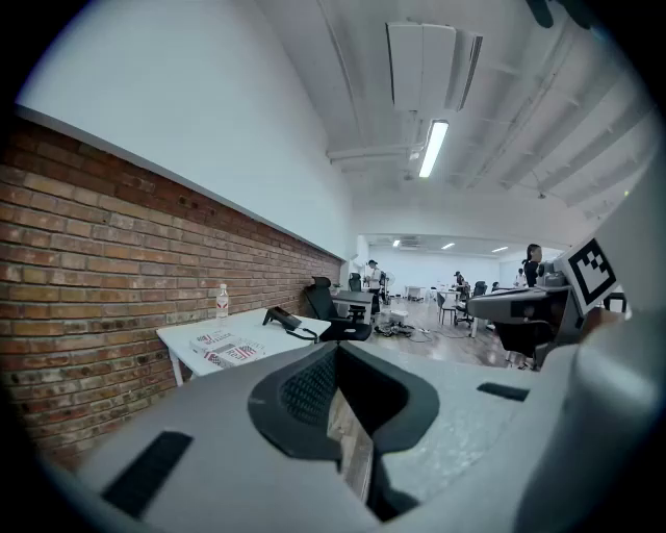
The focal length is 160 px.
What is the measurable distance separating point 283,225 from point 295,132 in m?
0.934

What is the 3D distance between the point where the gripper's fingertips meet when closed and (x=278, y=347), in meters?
0.642

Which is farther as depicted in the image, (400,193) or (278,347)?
(400,193)

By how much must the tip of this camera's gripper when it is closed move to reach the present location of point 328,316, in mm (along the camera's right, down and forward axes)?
(-88, 593, 1816)

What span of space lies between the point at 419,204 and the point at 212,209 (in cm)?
383.7

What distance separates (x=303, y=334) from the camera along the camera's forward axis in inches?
31.24

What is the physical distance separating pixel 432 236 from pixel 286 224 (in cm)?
339.8

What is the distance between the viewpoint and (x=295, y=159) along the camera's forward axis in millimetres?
1292

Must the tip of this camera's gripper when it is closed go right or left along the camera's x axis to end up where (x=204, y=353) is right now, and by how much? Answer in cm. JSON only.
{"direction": "left", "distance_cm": 46.4}

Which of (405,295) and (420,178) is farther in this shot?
(405,295)

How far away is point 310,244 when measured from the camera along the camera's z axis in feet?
6.232

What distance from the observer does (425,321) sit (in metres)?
3.722

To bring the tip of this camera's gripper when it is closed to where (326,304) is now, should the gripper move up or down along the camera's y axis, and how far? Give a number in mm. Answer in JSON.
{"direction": "down", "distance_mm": 455}

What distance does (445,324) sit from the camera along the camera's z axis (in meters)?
3.425

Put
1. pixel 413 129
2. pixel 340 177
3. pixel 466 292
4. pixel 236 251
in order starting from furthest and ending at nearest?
pixel 466 292 → pixel 340 177 → pixel 413 129 → pixel 236 251

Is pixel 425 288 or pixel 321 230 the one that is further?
pixel 425 288

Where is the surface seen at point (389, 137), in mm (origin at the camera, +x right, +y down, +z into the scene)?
(845, -1970, 1959)

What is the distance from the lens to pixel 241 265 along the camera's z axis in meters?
1.020

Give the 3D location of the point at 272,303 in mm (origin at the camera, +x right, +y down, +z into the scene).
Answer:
(-571, 345, 1360)

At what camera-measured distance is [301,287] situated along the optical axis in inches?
74.62

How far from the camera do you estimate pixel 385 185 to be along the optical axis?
328.2 cm

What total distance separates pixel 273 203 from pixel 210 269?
63.4 cm

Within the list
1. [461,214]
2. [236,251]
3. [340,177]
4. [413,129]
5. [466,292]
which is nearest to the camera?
[236,251]

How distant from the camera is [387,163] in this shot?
2.465 meters

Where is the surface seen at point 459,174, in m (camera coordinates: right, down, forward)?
(2.471, -1.815, 2.378)

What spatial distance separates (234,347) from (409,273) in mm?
5492

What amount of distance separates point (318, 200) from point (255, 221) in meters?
1.009
